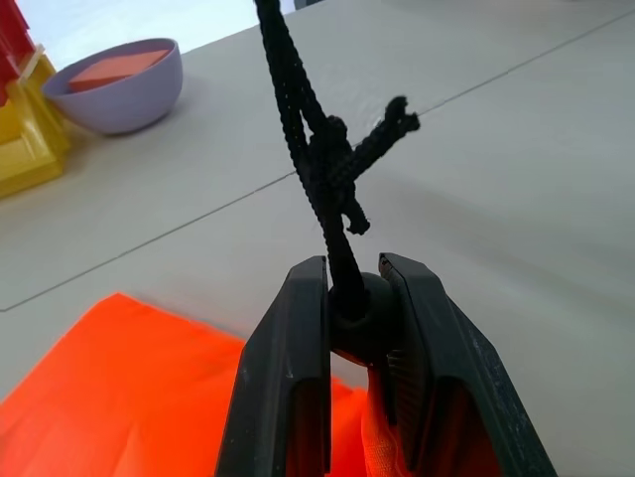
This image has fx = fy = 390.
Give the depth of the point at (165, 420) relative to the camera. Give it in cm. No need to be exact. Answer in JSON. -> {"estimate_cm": 15}
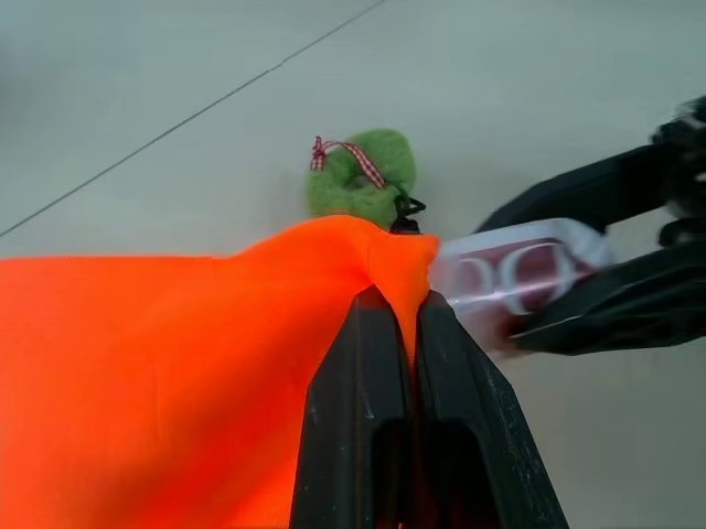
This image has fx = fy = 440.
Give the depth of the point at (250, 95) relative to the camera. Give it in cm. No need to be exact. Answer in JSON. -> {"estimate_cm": 32}
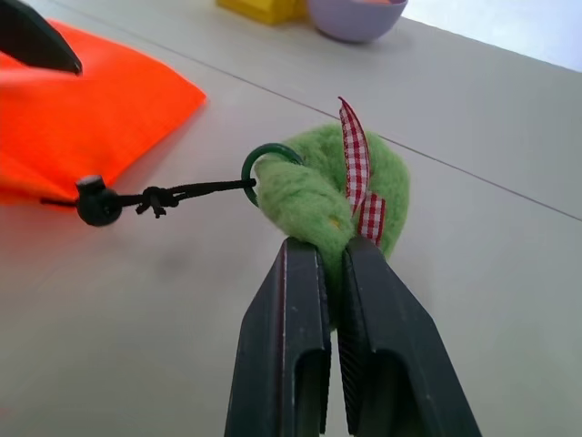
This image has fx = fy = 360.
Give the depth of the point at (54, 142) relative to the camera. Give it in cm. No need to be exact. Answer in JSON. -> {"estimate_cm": 20}
